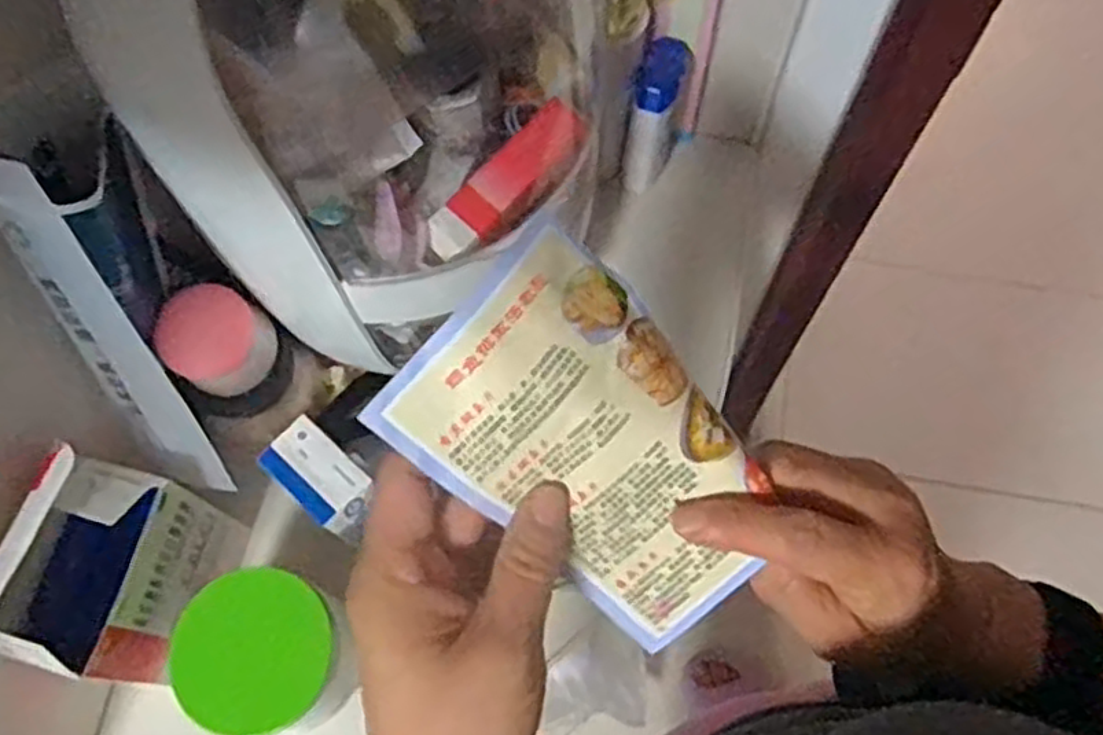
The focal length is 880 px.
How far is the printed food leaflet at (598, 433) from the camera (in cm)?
29.0
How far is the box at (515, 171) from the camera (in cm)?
48.5
